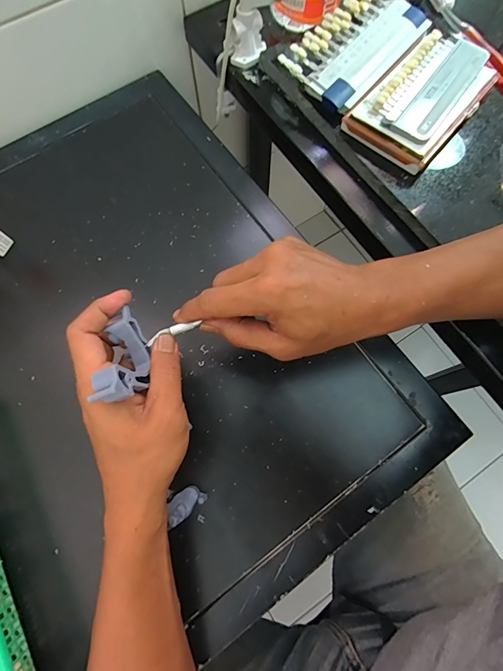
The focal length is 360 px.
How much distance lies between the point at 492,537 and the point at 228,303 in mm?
1141

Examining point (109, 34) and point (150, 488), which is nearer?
point (150, 488)

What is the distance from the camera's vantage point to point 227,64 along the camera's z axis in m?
0.424

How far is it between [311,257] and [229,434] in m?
0.195

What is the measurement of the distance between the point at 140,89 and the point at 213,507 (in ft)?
1.731

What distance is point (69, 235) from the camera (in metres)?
0.421

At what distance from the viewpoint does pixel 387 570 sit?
0.454 m

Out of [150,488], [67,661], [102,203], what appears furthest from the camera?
[102,203]

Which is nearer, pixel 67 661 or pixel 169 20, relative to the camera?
pixel 67 661

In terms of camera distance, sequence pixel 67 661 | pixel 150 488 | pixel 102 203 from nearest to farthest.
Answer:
1. pixel 150 488
2. pixel 67 661
3. pixel 102 203

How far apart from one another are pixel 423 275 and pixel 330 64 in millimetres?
272

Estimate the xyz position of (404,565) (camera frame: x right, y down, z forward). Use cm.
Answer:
(18.3, 27.4, 44.4)

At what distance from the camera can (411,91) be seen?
0.360m

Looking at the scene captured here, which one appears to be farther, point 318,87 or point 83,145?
point 83,145

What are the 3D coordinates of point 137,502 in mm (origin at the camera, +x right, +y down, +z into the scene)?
(-79, 115, 253)

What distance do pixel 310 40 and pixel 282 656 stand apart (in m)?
0.704

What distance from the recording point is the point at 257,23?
0.400 metres

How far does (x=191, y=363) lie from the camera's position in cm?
38.1

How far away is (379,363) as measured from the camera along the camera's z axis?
0.381 metres

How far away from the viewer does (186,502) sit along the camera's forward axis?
0.326 meters

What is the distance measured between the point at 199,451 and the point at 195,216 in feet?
0.871

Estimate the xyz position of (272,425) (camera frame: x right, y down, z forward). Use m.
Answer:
(0.021, 0.090, 0.366)

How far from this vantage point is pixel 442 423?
36.3 centimetres
